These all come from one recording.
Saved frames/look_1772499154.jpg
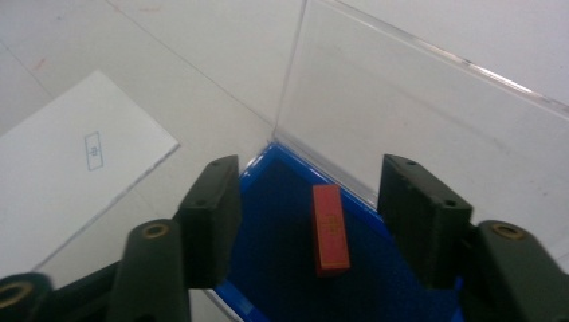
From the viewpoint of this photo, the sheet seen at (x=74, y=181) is 189 mm away.
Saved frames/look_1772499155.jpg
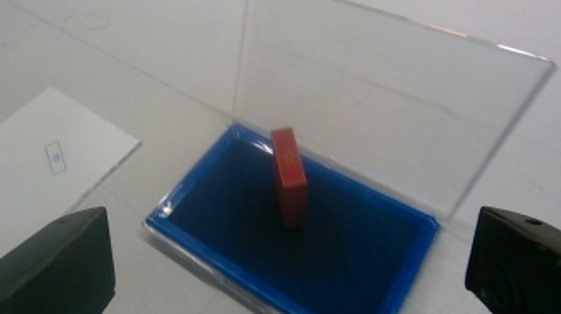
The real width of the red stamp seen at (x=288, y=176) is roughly 12 mm.
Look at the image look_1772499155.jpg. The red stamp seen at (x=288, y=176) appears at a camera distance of 154 mm.
